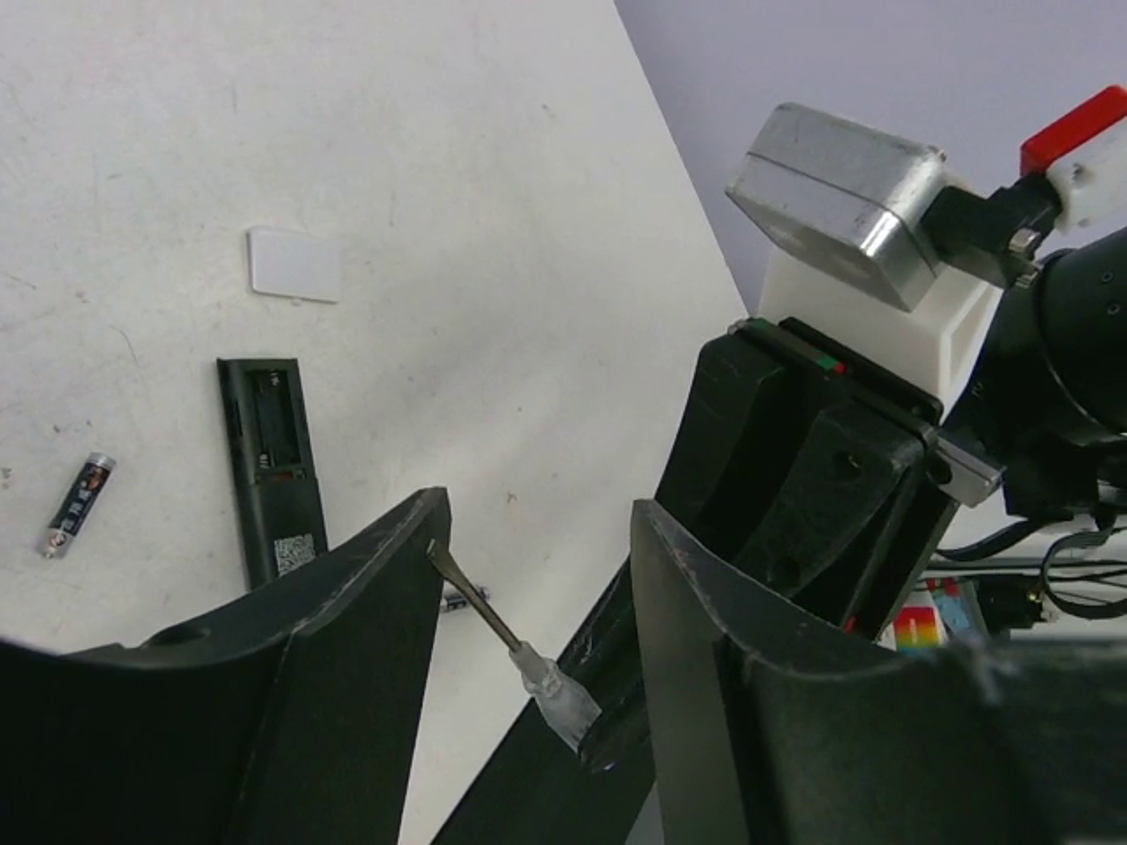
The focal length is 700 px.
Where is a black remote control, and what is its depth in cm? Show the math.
Location: (273, 467)
Endpoints: (232, 474), (312, 464)
Size in pixels = √((312 - 232)² + (474 - 464)²) = 81 px
Real size ≈ 3.6 cm
Depth = focal length × real size / size in pixels = 700 × 3.6 / 81 = 31.1 cm
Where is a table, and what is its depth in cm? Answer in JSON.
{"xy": [493, 282], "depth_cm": 47.1}
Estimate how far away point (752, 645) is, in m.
0.07
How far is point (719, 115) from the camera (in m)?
0.69
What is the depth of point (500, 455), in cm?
45.1
